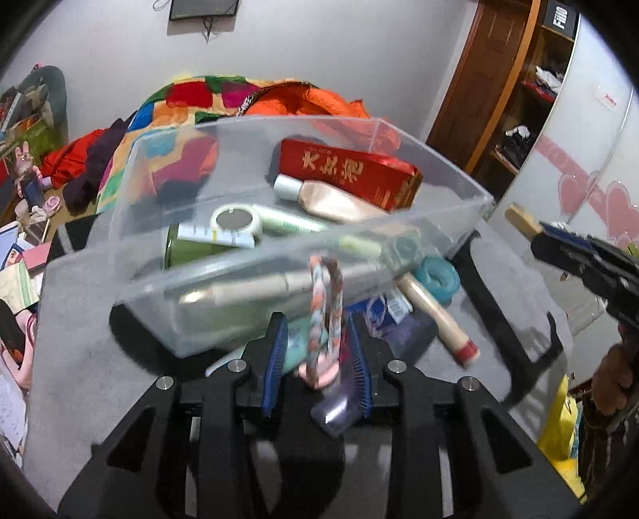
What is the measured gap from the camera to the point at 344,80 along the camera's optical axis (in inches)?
58.88

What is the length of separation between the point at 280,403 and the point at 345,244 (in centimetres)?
8.8

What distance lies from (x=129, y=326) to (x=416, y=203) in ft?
0.914

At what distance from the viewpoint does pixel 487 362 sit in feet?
0.474

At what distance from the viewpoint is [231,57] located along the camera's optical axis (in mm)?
1086

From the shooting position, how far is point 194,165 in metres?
0.188

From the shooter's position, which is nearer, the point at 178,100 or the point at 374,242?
the point at 374,242

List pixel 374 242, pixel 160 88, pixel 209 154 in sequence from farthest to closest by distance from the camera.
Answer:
1. pixel 160 88
2. pixel 209 154
3. pixel 374 242

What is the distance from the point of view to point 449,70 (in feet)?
5.120

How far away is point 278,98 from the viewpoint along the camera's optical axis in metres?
0.462

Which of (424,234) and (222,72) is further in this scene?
(222,72)

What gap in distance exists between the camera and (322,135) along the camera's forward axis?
0.746ft

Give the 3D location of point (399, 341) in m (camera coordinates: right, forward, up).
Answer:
(0.042, 0.120, -0.044)

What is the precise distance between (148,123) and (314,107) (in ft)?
1.511

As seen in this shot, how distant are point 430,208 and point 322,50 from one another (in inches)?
70.53

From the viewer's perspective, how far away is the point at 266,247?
89 millimetres

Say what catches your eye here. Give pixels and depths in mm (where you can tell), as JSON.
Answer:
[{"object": "pale green tube", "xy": [292, 228], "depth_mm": 186}, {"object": "teal tape ring", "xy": [437, 276]}, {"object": "white tape roll", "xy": [236, 220], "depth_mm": 164}, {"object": "red printed carton", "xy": [352, 176], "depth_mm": 221}]

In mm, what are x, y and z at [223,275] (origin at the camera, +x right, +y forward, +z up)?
(-35, 85, -6)
